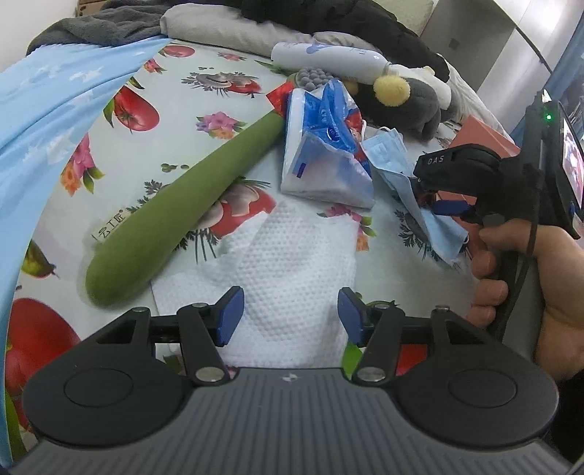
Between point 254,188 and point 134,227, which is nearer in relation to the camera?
point 134,227

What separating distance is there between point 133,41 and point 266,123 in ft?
1.478

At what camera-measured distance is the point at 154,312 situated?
149mm

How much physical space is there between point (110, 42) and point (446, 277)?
2.367ft

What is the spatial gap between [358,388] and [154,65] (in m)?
0.451

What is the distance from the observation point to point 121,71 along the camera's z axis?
30.7 cm

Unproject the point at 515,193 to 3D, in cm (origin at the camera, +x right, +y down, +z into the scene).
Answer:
(15.5, -2.6, 14.2)

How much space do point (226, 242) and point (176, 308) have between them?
0.061 metres

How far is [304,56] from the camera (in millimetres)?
404

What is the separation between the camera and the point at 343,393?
52 millimetres

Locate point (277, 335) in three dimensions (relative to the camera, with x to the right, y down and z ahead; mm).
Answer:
(-9, 62, 156)

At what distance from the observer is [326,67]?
0.392m

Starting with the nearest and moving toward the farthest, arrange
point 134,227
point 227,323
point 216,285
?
point 227,323
point 134,227
point 216,285

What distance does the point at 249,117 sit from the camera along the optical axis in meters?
0.322

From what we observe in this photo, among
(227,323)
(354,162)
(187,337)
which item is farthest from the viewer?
(354,162)

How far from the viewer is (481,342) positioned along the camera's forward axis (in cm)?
6.4

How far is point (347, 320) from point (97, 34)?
28.16 inches

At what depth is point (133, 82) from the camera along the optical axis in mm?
255

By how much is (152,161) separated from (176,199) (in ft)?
0.266

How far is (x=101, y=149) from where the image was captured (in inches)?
7.10

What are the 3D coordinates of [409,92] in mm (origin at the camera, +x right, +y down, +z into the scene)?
(176, -208, 346)

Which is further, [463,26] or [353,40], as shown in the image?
[463,26]

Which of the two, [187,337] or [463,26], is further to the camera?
[463,26]
